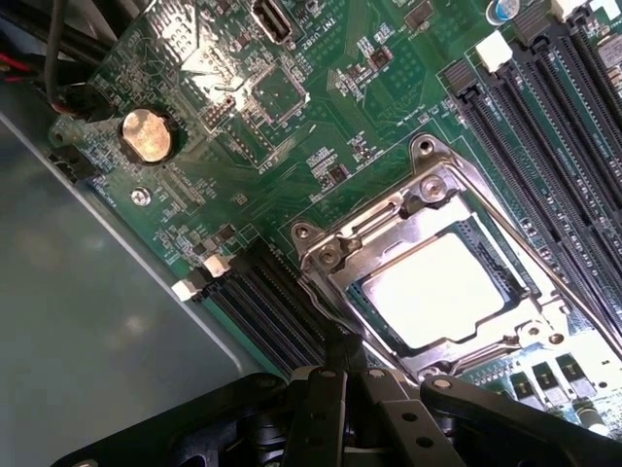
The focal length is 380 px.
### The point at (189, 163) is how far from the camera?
Depth: 0.150 m.

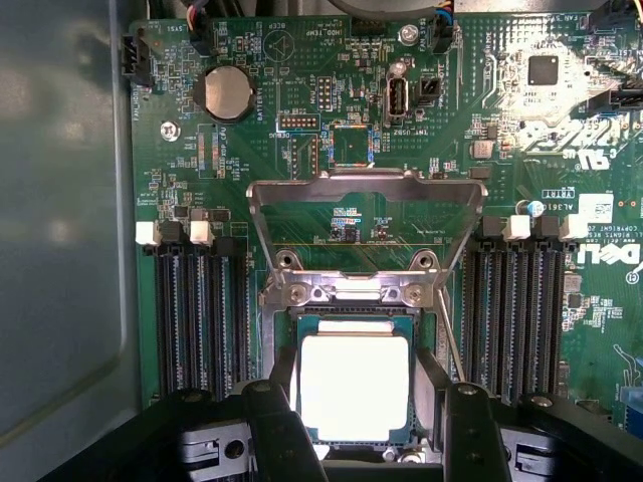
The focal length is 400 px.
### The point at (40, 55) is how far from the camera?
Depth: 0.114 m.

